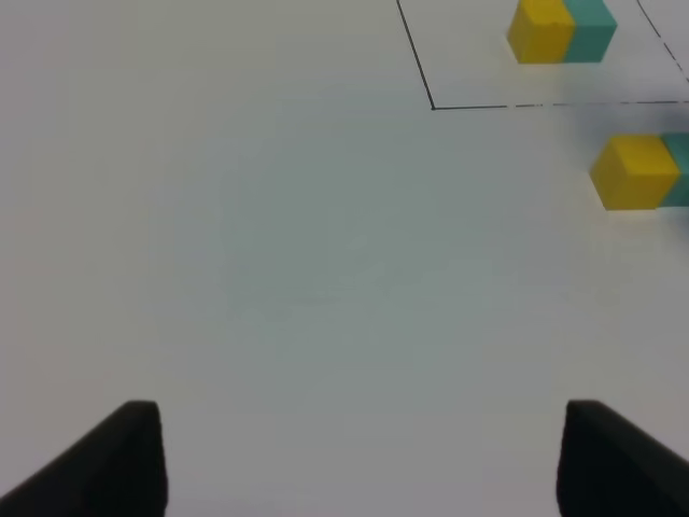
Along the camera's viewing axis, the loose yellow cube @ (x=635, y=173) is 46.7 centimetres out.
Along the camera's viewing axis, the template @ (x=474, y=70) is 58.2 centimetres out.
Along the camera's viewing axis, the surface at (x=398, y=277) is 43.7 centimetres out.
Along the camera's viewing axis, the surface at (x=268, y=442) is 36.3 centimetres out.
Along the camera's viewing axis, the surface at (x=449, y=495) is 35.1 centimetres out.
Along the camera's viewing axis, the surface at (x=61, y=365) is 38.4 centimetres out.
